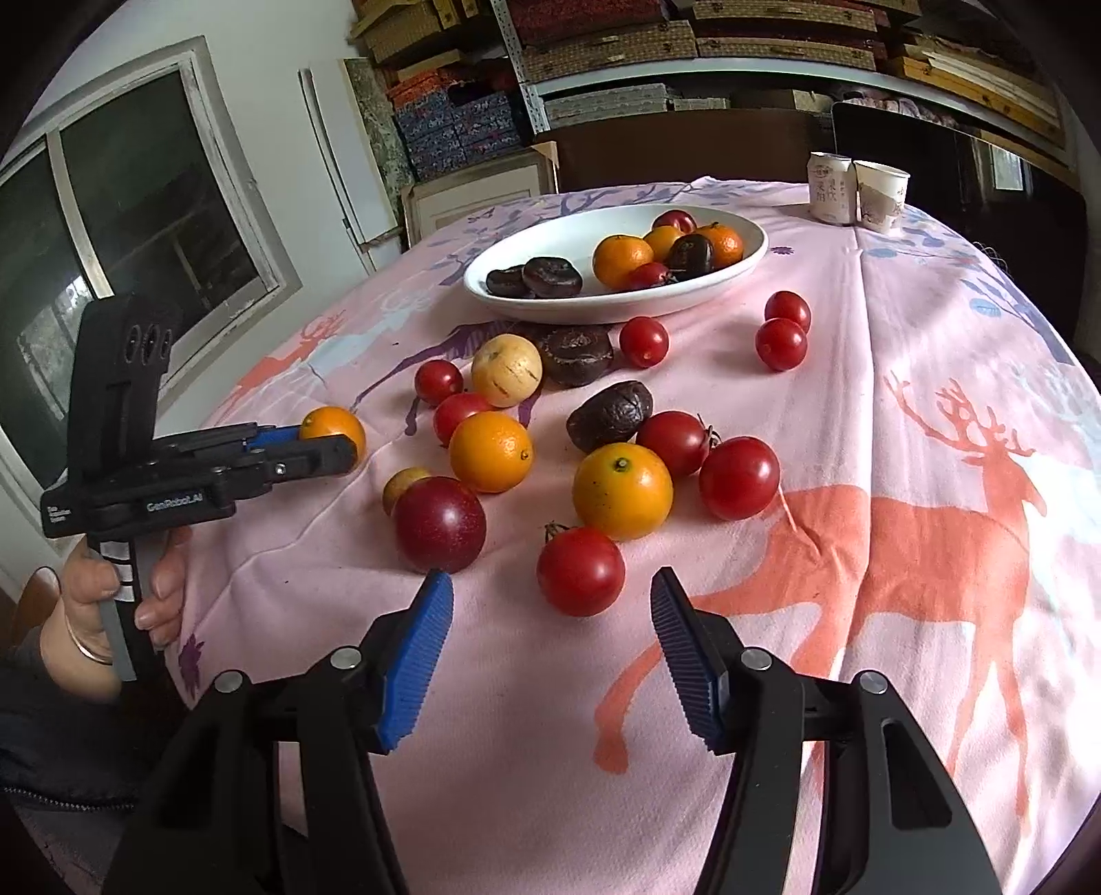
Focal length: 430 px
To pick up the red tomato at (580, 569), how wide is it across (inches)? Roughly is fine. 1 inch
